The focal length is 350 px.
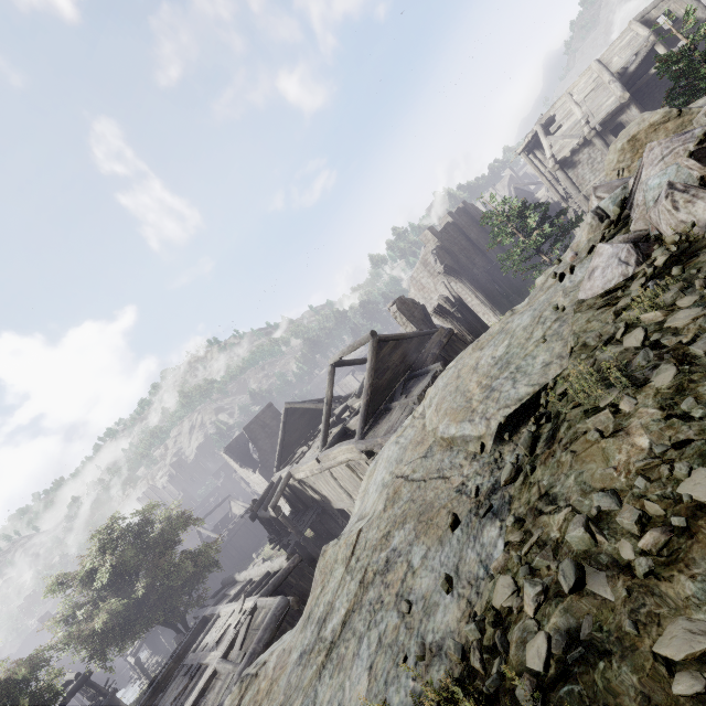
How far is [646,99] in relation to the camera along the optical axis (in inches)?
959

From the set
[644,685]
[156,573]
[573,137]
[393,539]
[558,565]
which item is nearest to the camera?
[644,685]

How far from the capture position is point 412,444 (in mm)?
4336

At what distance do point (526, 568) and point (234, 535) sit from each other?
148 feet

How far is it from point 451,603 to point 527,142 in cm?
3597

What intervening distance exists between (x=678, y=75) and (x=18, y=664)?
37808 mm

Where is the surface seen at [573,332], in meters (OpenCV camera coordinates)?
(1.91, -0.18, 3.07)

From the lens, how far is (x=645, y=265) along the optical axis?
278 centimetres

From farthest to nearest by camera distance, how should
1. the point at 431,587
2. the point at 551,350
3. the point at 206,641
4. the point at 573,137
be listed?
the point at 573,137, the point at 206,641, the point at 551,350, the point at 431,587

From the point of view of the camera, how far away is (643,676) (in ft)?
3.52

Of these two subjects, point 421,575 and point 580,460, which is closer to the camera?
point 580,460

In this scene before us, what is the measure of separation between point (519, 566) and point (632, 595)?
0.68 metres

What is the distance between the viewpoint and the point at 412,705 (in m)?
1.76

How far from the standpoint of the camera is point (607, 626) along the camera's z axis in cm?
125

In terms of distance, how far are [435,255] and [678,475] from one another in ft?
109

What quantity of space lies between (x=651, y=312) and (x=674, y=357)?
51 centimetres

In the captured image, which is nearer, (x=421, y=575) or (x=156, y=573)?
(x=421, y=575)

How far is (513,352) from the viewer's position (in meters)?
3.74

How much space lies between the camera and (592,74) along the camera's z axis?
24547 mm

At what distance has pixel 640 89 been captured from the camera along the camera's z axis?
2428 centimetres

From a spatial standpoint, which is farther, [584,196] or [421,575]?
[584,196]

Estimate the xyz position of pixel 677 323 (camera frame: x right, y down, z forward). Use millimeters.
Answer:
(1902, -171, 2066)

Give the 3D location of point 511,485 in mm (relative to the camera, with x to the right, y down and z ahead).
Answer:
(1119, 940, 2496)
